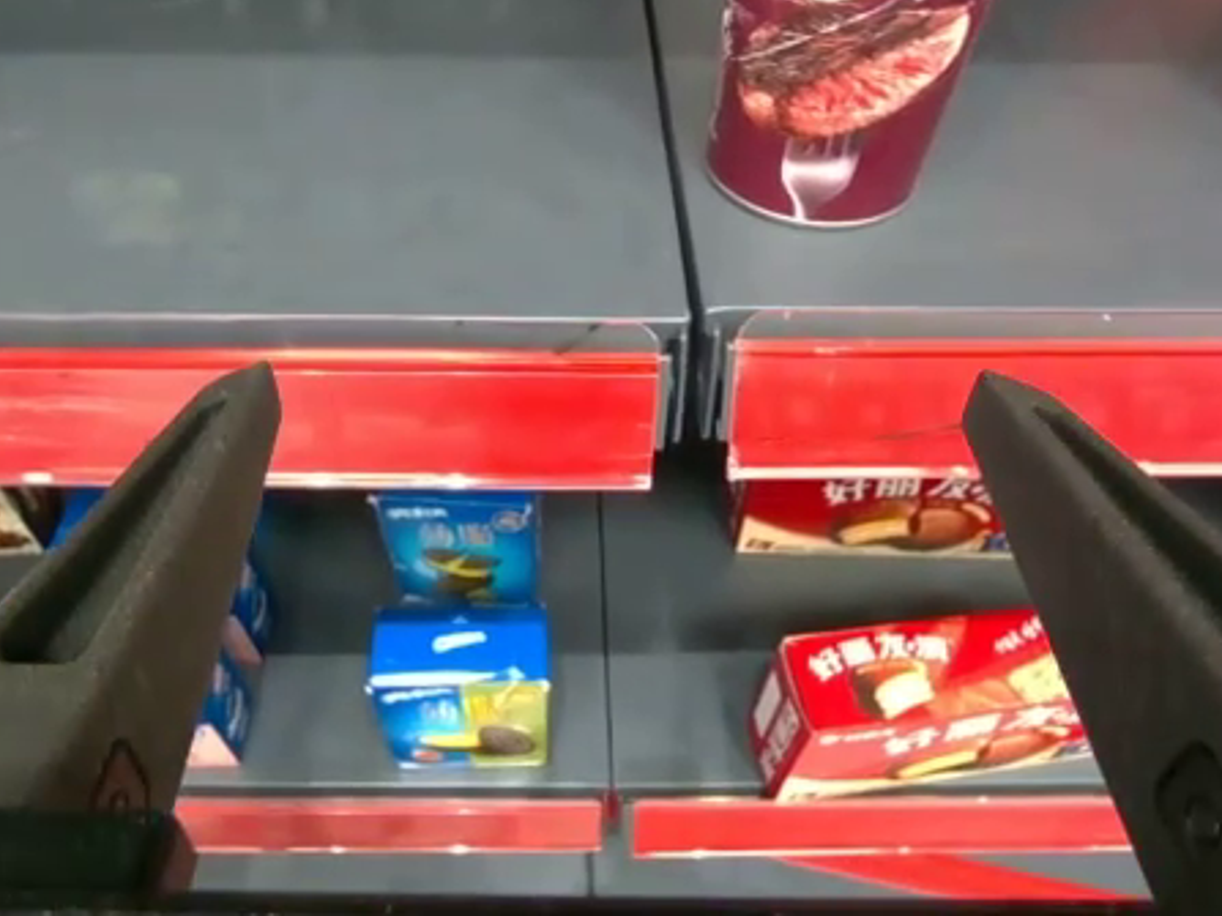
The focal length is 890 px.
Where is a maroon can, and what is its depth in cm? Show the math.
Position in the image: (857, 4)
Edges: (725, 62), (954, 83)
Size in pixels = √((954 - 725)² + (83 - 62)²) = 230 px
Actual size ≈ 6.0 cm
Distance = focal length × actual size / size in pixels = 890 × 6.0 / 230 = 23.2 cm
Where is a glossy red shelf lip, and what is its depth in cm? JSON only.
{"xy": [444, 419], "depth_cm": 24.4}
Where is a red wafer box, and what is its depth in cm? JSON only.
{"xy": [900, 701], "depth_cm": 48.1}
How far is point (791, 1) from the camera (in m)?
0.218
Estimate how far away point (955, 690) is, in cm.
48.4
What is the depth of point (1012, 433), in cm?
11.1
